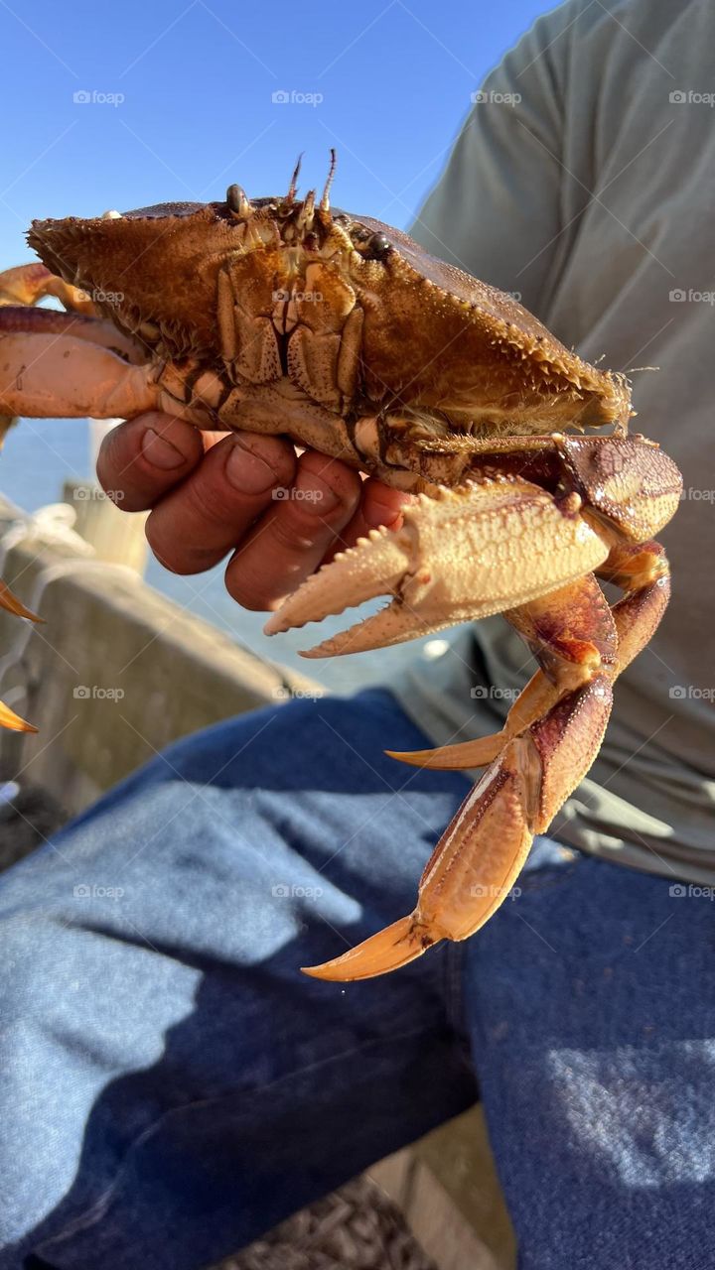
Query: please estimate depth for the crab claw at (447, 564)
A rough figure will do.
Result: 11 inches.
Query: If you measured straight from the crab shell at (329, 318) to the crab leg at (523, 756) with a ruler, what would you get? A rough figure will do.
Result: 5 inches.
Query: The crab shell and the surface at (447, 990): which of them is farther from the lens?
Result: The surface at (447, 990).
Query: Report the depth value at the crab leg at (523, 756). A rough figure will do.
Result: 12 inches.
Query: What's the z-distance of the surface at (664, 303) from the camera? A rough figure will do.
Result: 16 inches.
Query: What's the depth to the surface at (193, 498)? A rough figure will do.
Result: 15 inches.
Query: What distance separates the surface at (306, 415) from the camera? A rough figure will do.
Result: 14 inches.
